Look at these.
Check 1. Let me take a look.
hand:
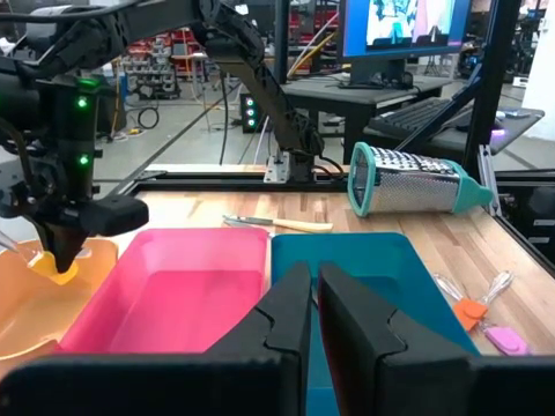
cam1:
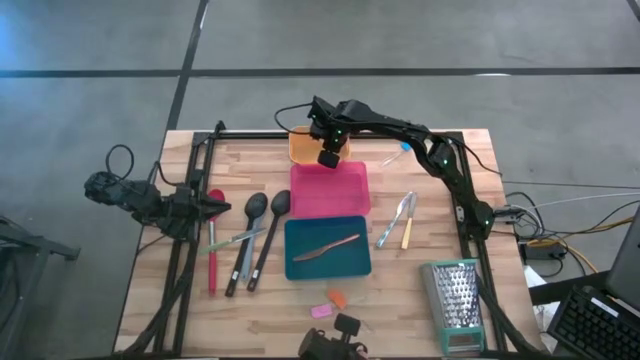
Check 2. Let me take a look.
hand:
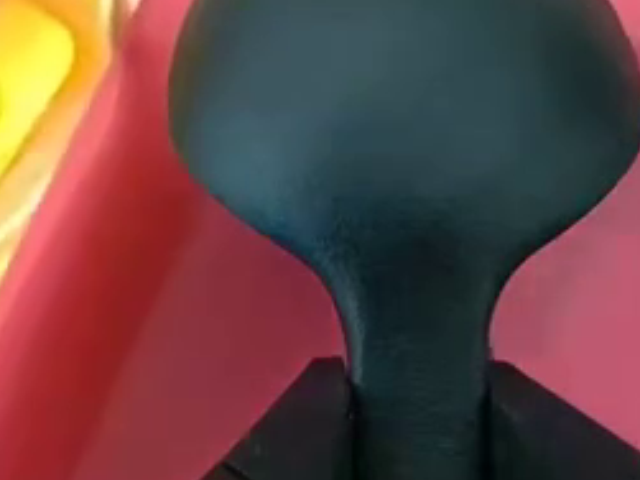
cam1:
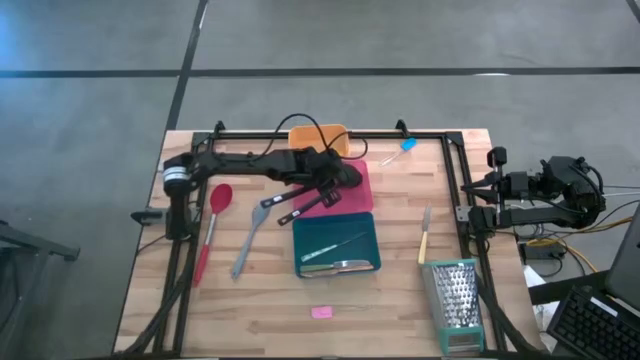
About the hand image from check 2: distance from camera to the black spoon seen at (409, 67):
9.4 centimeters.
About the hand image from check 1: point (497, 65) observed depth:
71.2 centimeters.
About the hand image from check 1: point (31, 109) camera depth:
32.7 centimeters.
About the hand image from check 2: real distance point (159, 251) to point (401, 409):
14.6 centimeters.
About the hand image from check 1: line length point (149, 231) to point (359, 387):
49.8 centimeters.
